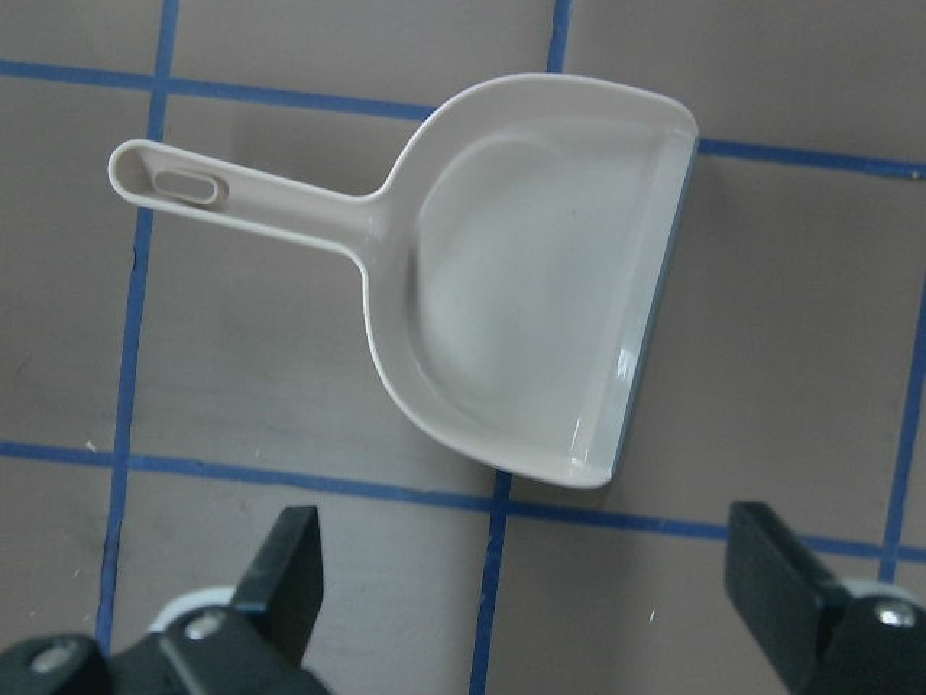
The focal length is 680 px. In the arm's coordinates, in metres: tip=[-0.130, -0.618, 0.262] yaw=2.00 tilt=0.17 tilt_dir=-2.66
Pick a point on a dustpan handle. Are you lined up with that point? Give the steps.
Dustpan handle: at (155, 174)
Where the gripper would land: (507, 394)
Error right in the picture ≈ -0.179 m
Error up in the picture ≈ 0.120 m
Picture right, in the arm's axes = (cos(yaw), sin(yaw)) = (cos(2.00), sin(2.00)) = (-0.416, 0.909)
Picture up, in the arm's axes = (-sin(yaw), cos(yaw)) = (-0.909, -0.416)
Move = error right × picture right + error up × picture up = -0.179 × (-0.416, 0.909) + 0.120 × (-0.909, -0.416) = (-0.035, -0.213) m
New position = tip + move = (-0.130, -0.618) + (-0.035, -0.213) = (-0.165, -0.831) m
Distance to move = √((-0.035)² + (-0.213)²) = 0.216 m
Lined up (within 0.02 m)? 0.216 ≥ 0.02, so no
